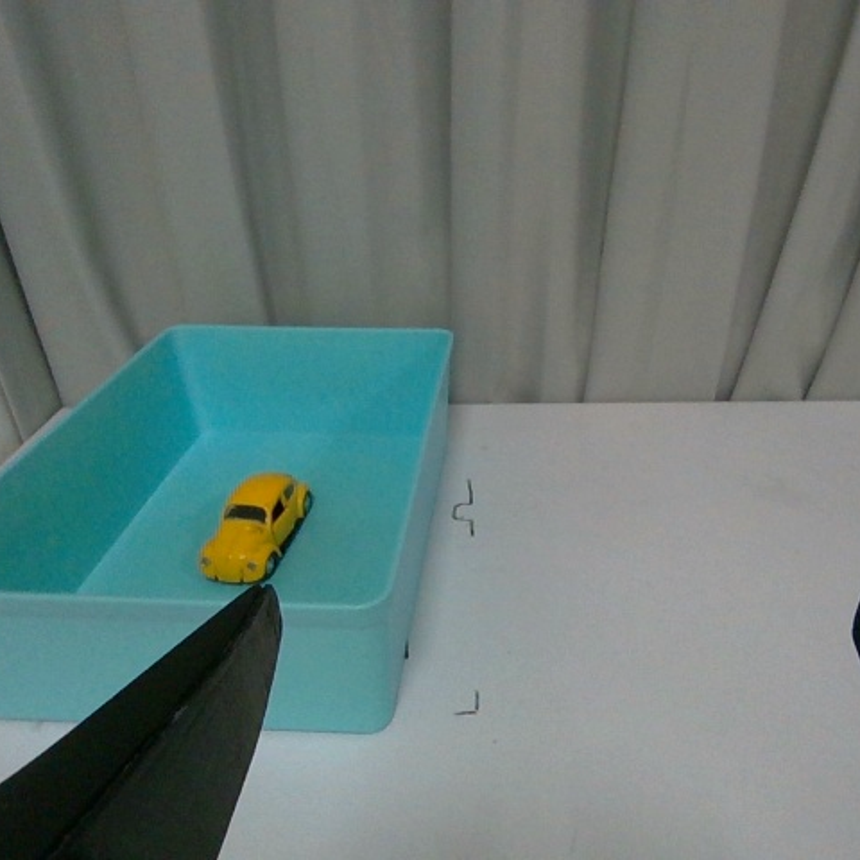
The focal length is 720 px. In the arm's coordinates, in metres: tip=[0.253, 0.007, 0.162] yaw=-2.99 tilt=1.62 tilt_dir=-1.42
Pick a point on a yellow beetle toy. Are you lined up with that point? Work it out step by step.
Yellow beetle toy: at (257, 524)
Spot straight below the gripper: below the picture
Gap right in the picture ≈ -0.150 m
Gap up in the picture ≈ 0.290 m
Picture right, in the arm's axes = (cos(yaw), sin(yaw)) = (cos(-2.99), sin(-2.99)) = (-0.989, -0.151)
Picture up, in the arm's axes = (-sin(yaw), cos(yaw)) = (0.151, -0.989)
Move = gap right × picture right + gap up × picture up = -0.150 × (-0.989, -0.151) + 0.290 × (0.151, -0.989) = (0.192, -0.264) m
New position = tip + move = (0.253, 0.007) + (0.192, -0.264) = (0.445, -0.257) m
Length of the move = √(0.192² + (-0.264)²) = 0.326 m
Lined up (within 0.02 m)? 0.326 ≥ 0.02, so no
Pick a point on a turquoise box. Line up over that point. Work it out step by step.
Turquoise box: at (352, 631)
Spot straight below the gripper: below the picture
Gap right in the picture ≈ -0.068 m
Gap up in the picture ≈ 0.165 m
Picture right, in the arm's axes = (cos(yaw), sin(yaw)) = (cos(-2.99), sin(-2.99)) = (-0.989, -0.151)
Picture up, in the arm's axes = (-sin(yaw), cos(yaw)) = (0.151, -0.989)
Move = gap right × picture right + gap up × picture up = -0.068 × (-0.989, -0.151) + 0.165 × (0.151, -0.989) = (0.092, -0.153) m
New position = tip + move = (0.253, 0.007) + (0.092, -0.153) = (0.345, -0.146) m
Length of the move = √(0.092² + (-0.153)²) = 0.179 m
Lined up to begin with (within 0.02 m)? 0.179 ≥ 0.02, so no
